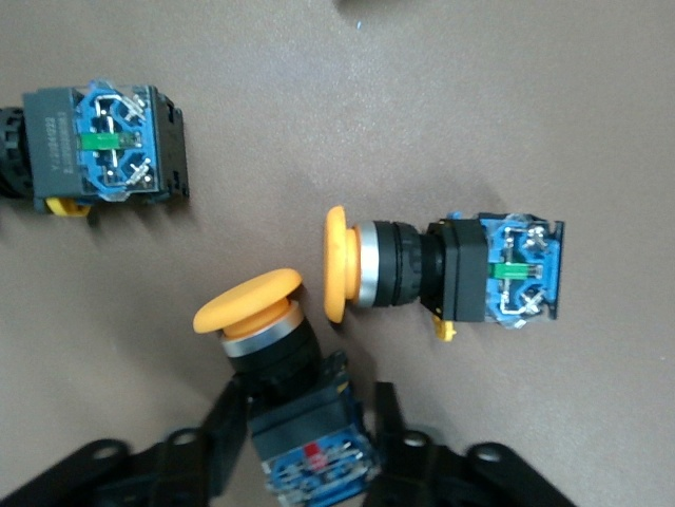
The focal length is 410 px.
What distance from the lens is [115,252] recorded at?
0.15m

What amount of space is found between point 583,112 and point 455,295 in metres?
0.09

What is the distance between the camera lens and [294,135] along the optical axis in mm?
152

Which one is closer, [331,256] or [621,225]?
[331,256]

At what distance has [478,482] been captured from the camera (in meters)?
0.10

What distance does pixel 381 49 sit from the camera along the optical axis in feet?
0.49

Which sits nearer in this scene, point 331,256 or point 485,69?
point 331,256

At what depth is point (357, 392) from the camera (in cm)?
16.1

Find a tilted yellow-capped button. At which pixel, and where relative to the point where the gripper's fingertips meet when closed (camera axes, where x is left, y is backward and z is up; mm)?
(265, 333), offset (12, 37, 35)

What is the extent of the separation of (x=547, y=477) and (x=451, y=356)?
6.7 centimetres

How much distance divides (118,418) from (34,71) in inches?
5.29

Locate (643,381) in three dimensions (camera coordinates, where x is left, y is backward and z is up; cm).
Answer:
(-12.3, -16.4, -5.1)

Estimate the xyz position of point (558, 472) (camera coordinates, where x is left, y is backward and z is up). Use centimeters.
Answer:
(-9.0, -16.6, -8.9)

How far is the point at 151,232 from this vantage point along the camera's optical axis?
154 mm

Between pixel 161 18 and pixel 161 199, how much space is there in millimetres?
69

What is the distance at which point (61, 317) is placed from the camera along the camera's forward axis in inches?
6.13

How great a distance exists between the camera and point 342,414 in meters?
0.13
